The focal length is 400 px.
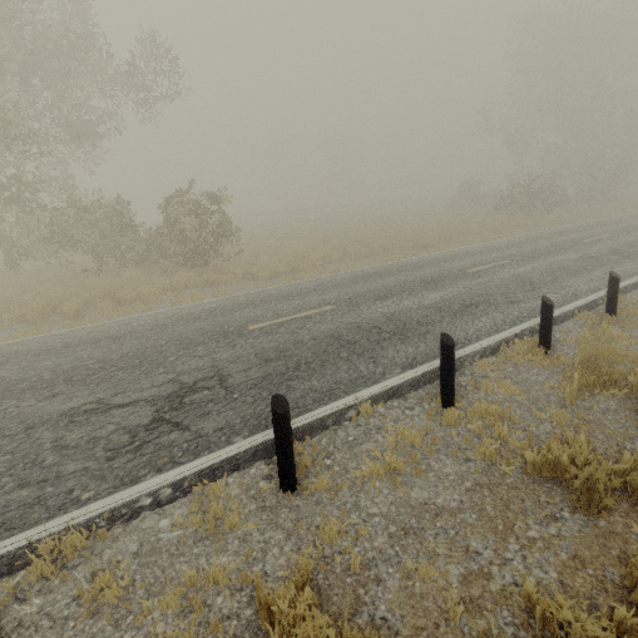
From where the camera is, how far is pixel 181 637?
3.03 meters

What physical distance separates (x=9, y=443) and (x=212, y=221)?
12.5 meters

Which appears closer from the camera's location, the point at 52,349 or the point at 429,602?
the point at 429,602

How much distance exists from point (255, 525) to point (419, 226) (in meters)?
22.7

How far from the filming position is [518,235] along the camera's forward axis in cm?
2101

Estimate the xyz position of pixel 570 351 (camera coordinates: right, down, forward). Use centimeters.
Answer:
(449, 56, 709)

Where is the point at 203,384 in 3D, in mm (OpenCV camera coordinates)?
(-1803, 997, 6438)

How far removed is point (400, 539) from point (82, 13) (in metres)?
24.9

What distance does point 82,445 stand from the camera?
515 centimetres

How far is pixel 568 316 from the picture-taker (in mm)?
8524

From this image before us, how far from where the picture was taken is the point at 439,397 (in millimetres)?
5757

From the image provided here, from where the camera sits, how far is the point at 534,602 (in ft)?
10.0

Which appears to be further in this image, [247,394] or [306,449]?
[247,394]

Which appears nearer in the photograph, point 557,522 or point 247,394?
point 557,522

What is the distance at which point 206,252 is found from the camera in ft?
51.7

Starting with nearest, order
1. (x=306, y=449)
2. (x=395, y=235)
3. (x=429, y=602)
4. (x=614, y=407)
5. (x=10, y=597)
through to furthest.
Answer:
(x=429, y=602) → (x=10, y=597) → (x=306, y=449) → (x=614, y=407) → (x=395, y=235)

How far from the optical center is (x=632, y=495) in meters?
3.92

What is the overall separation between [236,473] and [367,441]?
63.6 inches

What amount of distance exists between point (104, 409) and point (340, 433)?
11.1 ft

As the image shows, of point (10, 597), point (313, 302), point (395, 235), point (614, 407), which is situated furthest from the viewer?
point (395, 235)

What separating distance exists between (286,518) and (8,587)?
2.28 m

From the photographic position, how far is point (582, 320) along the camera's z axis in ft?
27.6
